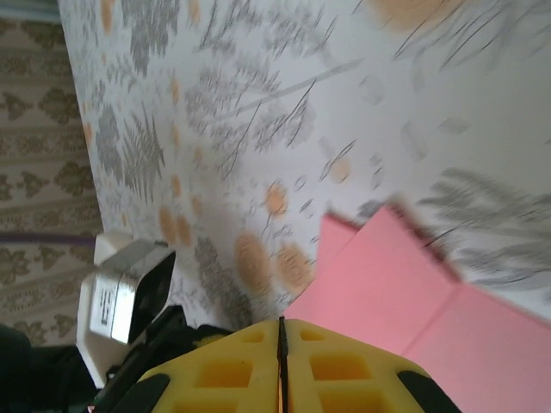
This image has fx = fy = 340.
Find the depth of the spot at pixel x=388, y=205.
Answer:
4.9 inches
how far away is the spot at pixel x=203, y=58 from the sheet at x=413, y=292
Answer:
7.1 inches
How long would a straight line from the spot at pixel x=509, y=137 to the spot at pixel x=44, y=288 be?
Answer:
30.4 inches
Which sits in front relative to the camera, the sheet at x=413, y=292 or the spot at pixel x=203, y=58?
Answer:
the sheet at x=413, y=292
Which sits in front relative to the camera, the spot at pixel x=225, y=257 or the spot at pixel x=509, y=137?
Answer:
the spot at pixel x=509, y=137
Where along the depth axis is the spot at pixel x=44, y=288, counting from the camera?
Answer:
25.2 inches
